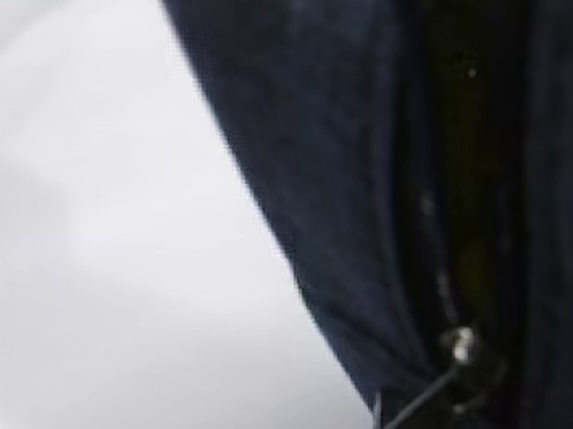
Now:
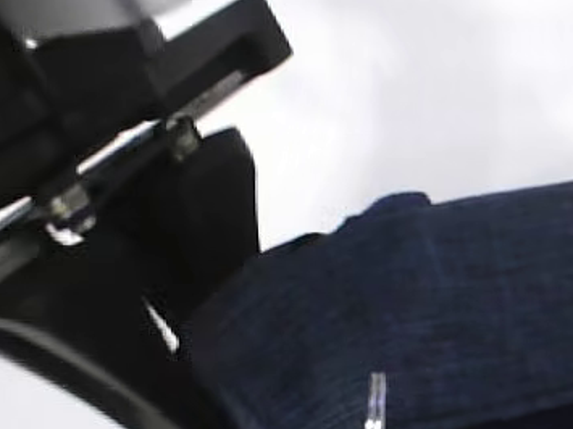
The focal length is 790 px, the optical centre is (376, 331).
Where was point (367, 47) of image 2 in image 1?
out of view
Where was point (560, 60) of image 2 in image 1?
out of view
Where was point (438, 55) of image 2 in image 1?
out of view
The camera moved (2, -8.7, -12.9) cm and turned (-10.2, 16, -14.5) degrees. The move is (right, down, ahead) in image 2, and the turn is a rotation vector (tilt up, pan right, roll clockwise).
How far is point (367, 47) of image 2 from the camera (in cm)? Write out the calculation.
Same point in image 1: out of view, so can't triangulate
Estimated depth: about 46.3 cm
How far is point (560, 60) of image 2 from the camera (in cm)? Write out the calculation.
Same point in image 1: out of view, so can't triangulate
Estimated depth: about 48.1 cm
